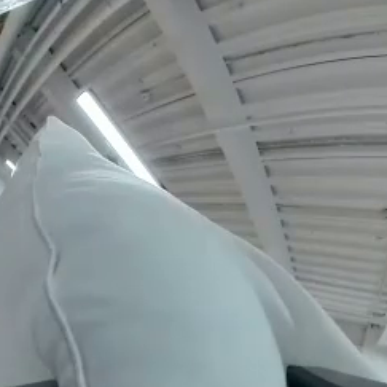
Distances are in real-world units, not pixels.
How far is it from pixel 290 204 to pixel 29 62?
3008 mm

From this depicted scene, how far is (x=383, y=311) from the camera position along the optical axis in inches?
116.84

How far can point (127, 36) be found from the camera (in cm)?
201.6

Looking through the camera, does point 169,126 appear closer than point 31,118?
Yes

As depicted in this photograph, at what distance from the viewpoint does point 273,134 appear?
2.104 m

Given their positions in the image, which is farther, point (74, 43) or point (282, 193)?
point (282, 193)

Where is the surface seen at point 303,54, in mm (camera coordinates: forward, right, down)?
(1555, 738, -989)

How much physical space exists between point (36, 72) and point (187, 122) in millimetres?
1741

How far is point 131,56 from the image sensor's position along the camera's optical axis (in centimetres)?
216.4

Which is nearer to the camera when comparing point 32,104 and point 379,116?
point 379,116

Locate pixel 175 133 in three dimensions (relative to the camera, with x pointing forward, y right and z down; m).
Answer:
(2.637, -0.186, -0.652)

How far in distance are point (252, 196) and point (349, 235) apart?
1.236 meters

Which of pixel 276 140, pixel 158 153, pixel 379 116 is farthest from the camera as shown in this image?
pixel 158 153

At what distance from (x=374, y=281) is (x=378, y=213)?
1.305 m

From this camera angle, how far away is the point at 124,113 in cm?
276.0

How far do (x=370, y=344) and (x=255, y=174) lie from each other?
382.7 cm

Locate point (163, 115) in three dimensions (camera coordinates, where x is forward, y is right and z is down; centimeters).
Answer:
(253.2, -30.9, -81.4)

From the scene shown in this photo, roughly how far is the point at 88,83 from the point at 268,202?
241.0 centimetres

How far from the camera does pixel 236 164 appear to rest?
2117 millimetres

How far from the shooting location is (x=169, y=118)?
252.3cm

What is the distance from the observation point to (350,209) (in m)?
2.187

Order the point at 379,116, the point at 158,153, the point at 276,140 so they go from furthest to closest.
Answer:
the point at 158,153 → the point at 276,140 → the point at 379,116

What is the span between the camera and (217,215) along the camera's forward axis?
11.089ft
